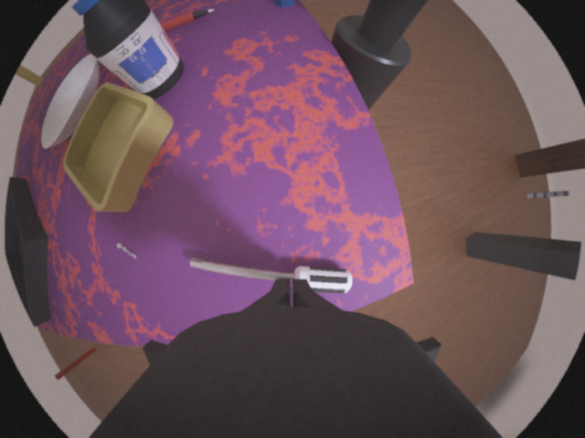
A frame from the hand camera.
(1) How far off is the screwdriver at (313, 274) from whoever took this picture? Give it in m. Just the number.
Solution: 0.130
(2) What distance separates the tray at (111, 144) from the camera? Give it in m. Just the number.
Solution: 0.131
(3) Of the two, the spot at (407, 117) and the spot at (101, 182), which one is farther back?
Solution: spot at (407, 117)
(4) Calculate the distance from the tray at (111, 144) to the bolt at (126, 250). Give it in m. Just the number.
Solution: 0.113
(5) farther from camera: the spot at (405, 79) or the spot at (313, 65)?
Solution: spot at (405, 79)
